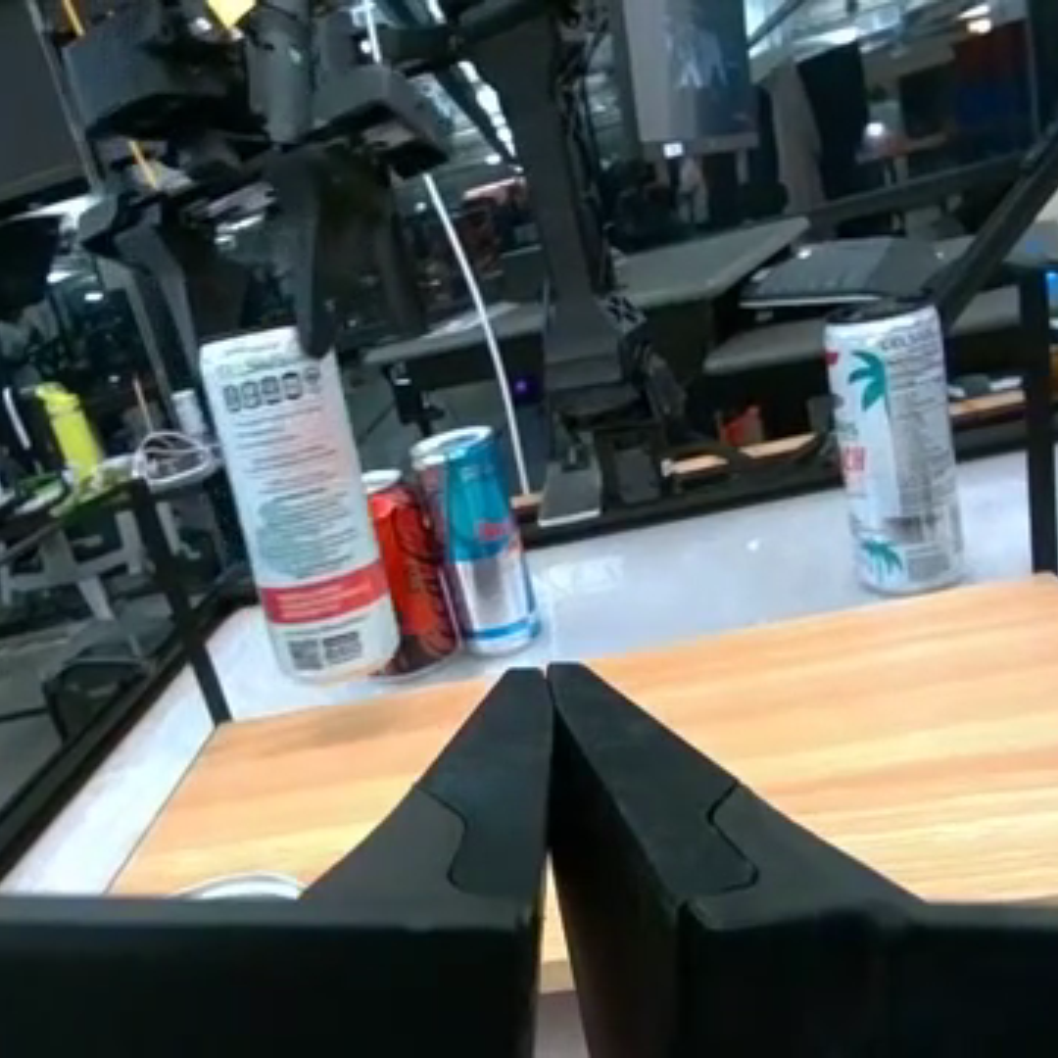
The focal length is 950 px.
Suppose this photo were printed on window glass so it reads correctly from indoors. Seen from outdoors, is the blue can near <454, 456> to the left or right of the silver can near <886, 351>?
right
Someone behind the camera has a finger on the silver can near <886, 351>. Should I tell them to slide it left or right to reach the blue can near <454, 456>?
left
